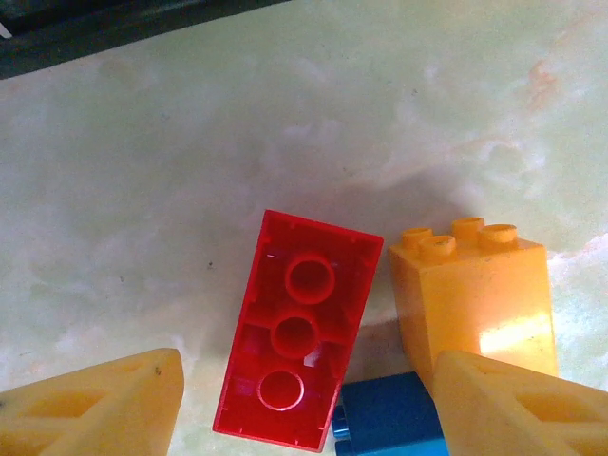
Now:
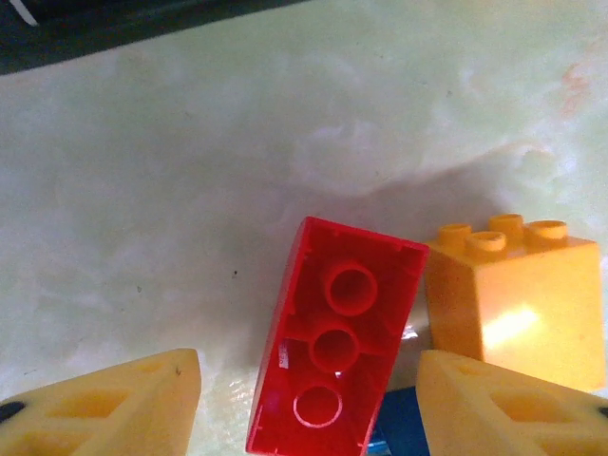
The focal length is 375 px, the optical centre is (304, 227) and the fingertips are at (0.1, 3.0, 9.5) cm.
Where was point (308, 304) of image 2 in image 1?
[269, 292]
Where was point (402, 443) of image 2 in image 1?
[364, 431]
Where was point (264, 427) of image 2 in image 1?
[229, 409]
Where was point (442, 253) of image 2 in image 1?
[400, 255]
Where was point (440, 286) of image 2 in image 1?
[400, 286]
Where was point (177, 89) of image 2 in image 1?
[153, 92]
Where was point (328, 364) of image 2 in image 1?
[289, 350]
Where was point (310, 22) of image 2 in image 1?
[278, 25]
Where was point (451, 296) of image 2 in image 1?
[408, 296]
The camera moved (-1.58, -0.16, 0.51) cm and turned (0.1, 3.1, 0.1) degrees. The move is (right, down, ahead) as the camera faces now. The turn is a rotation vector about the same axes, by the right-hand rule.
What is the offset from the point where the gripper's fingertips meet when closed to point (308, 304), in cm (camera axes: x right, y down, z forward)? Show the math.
Same point in image 1: (269, 292)
Lens distortion: small
Without the rotation = (269, 292) rotated by (-0.1, -3.1, -0.1) degrees = (249, 293)
Shift in x = 249 - 308 = -59 px
Pixels from centre = 249 - 304 = -55 px
Depth = (focal length · move right - pixels from centre · move ahead) / shift = (375 · (-1.58) - (-55) · 0.51) / (-59) = (-592.5 - (-28.05)) / (-59) = -564.45 / (-59) = 9.6 cm
Right of the camera = (x - centre x) · depth / focal length = (308 - 304) · 9.6 / 375 = 0.1 cm
Down from the camera = (y - centre y) · depth / focal length = (304 - 227) · 9.6 / 375 = 2.0 cm
From the fingertips = (right, down, depth) - fingertips = (0.1, 2.0, 9.6) - (0.1, 3.0, 9.5) = (0.0, -1.0, 0.1) cm
Between the fingers? maybe
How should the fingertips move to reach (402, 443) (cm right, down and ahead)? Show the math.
Same point in image 1: (364, 431)
Lens distortion: small
Without the rotation = (364, 431) rotated by (-0.1, -3.1, -0.1) degrees = (344, 430)
Shift in x = 344 - 402 = -58 px
Pixels from centre = 344 - 304 = 40 px
Depth = (focal length · move right - pixels from centre · move ahead) / shift = (375 · (-1.58) - 40 · 0.51) / (-58) = (-592.5 - 20.4) / (-58) = -612.9 / (-58) = 10.6 cm
Right of the camera = (x - centre x) · depth / focal length = (402 - 304) · 10.6 / 375 = 2.8 cm
Down from the camera = (y - centre y) · depth / focal length = (443 - 227) · 10.6 / 375 = 6.1 cm
From the fingertips = (right, down, depth) - fingertips = (2.8, 6.1, 10.6) - (0.1, 3.0, 9.5) = (2.7, 3.1, 1.1) cm
Between the fingers? no
